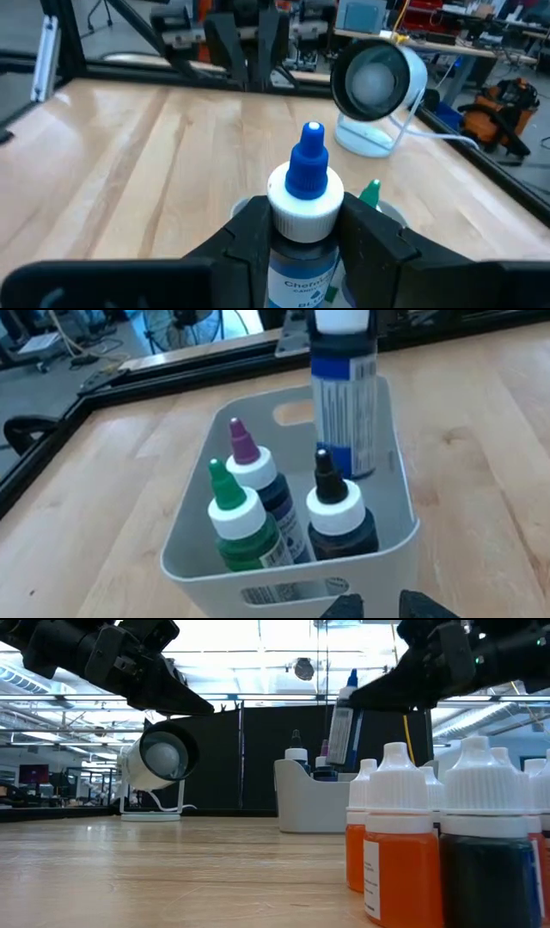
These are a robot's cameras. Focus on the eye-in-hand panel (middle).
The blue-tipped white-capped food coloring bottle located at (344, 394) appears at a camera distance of 22 centimeters.
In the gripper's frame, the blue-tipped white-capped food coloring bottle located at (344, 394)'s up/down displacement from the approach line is 4 centimeters up.
